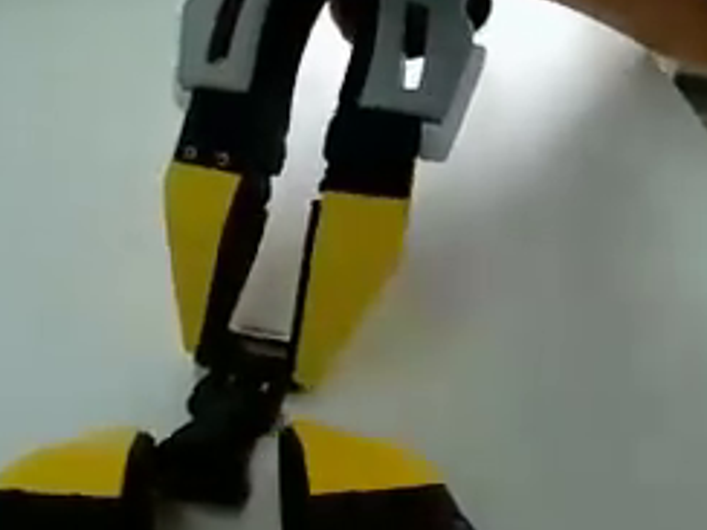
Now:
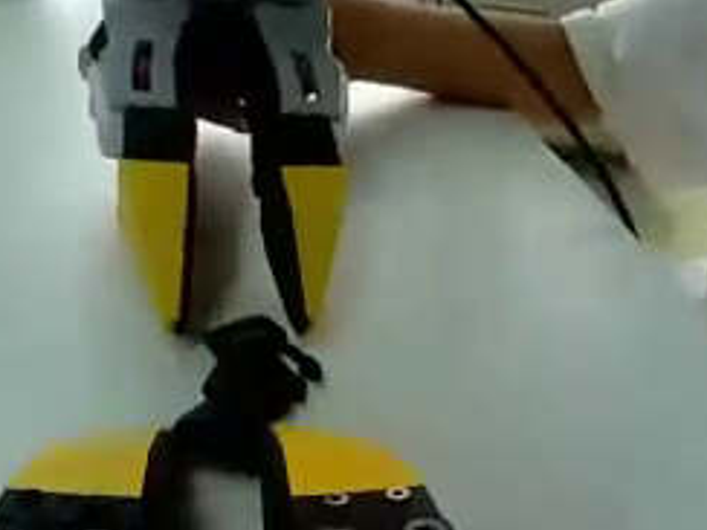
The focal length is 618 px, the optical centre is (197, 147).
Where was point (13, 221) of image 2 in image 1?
[119, 197]
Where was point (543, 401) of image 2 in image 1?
[642, 443]
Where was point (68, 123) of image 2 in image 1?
hidden
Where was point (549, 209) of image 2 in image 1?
[692, 193]
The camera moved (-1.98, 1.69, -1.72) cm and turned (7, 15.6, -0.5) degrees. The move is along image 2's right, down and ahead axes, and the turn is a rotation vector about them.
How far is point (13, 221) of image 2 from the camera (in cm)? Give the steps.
In image 1: (119, 197)
Lens distortion: too large to triangulate
Estimated depth ≈ 22.8 cm
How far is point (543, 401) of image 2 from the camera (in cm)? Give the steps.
In image 1: (642, 443)
Lens distortion: too large to triangulate
Estimated depth ≈ 14.0 cm
